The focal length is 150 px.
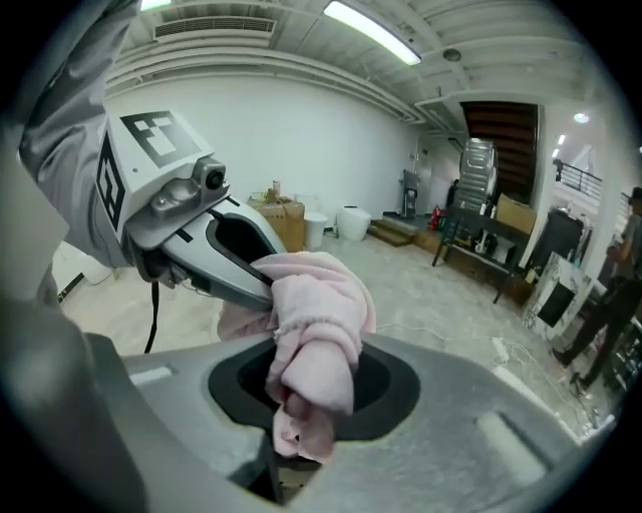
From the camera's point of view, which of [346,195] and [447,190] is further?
[447,190]

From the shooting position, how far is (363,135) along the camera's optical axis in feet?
7.320

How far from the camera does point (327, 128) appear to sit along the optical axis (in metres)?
1.960

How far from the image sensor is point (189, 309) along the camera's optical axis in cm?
98.2

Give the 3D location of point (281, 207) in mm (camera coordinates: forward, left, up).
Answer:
(1502, 362, 469)

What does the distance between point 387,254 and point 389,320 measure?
1.235 meters

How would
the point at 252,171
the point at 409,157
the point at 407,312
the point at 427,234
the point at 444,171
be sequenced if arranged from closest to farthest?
1. the point at 407,312
2. the point at 252,171
3. the point at 427,234
4. the point at 409,157
5. the point at 444,171

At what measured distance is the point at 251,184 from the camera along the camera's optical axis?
1912 millimetres

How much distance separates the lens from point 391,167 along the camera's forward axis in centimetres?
278.5

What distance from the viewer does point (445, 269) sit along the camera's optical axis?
5.763 ft

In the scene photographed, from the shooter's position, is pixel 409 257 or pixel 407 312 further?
pixel 409 257

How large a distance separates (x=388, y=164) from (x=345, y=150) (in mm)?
1121

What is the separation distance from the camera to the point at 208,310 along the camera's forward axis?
3.326 ft

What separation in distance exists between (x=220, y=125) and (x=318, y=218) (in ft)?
5.972

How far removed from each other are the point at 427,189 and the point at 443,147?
1490mm

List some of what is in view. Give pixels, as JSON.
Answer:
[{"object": "cloth", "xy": [311, 330]}]

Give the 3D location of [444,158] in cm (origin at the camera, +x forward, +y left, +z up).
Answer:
(339.6, -394.2, 292.4)

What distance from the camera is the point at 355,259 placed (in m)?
1.928
